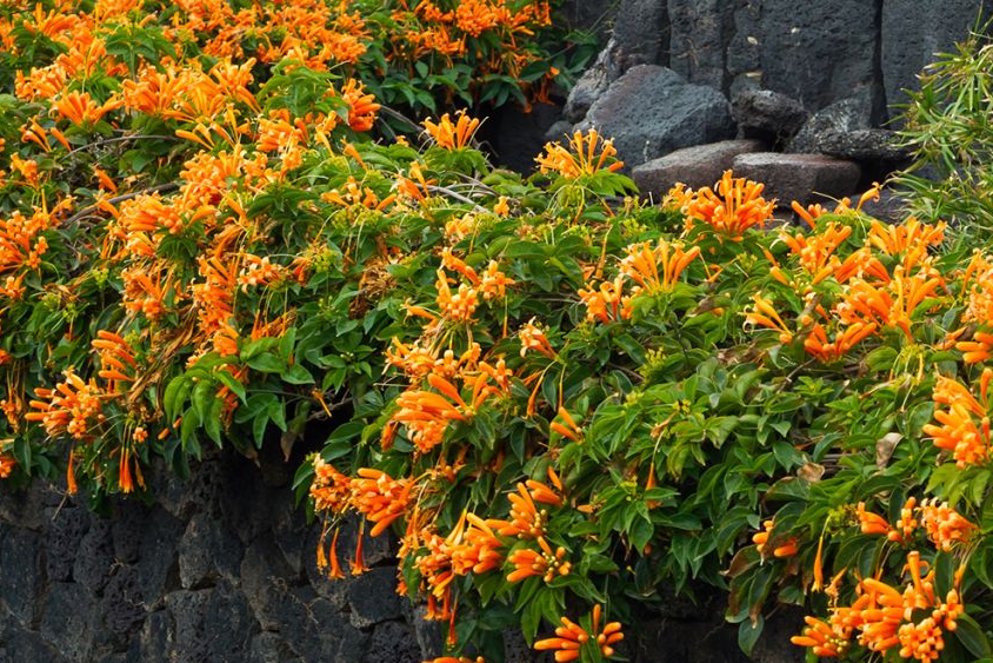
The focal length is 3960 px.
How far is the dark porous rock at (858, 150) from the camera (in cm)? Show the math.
Edges: (818, 140), (911, 158)
Actual span ≈ 28.8 cm
Apparent span = √((911 - 818)² + (158 - 140)²) = 95 px
Depth = focal length × actual span / apparent span = 3960 × 28.8 / 95 = 1200.5 cm
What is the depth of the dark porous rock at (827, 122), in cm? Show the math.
Edges: (788, 151), (870, 105)
Actual span ≈ 29.7 cm
Apparent span = √((870 - 788)² + (151 - 105)²) = 94 px
Depth = focal length × actual span / apparent span = 3960 × 29.7 / 94 = 1251.2 cm
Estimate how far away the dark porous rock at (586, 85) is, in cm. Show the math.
Edges: (618, 48), (552, 130)
Actual span ≈ 36.9 cm
Apparent span = √((618 - 552)² + (130 - 48)²) = 105 px
Depth = focal length × actual span / apparent span = 3960 × 36.9 / 105 = 1391.7 cm
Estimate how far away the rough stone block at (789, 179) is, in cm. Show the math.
Edges: (733, 174), (861, 180)
Actual span ≈ 38.4 cm
Apparent span = √((861 - 733)² + (180 - 174)²) = 128 px
Depth = focal length × actual span / apparent span = 3960 × 38.4 / 128 = 1188.0 cm
